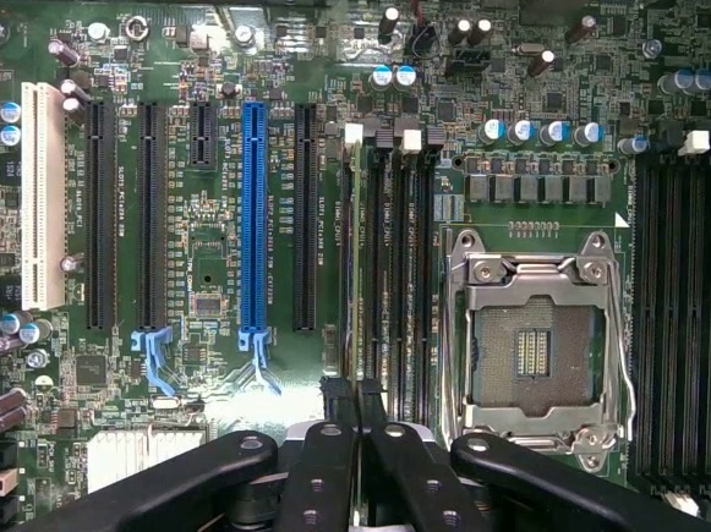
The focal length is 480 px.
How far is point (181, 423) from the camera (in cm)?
19.7
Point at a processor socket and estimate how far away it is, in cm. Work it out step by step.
Pixel: (534, 361)
Endpoints: (441, 347), (625, 352)
Apparent span = sqrt((625 - 441)**2 + (352 - 347)**2) = 184 px
True span ~ 7.8 cm
Distance from the camera = focal length * true span / apparent span = 480 * 7.8 / 184 = 20.3 cm
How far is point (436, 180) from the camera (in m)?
0.200
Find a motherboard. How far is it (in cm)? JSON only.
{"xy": [245, 207], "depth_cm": 19.0}
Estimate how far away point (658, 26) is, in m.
0.203
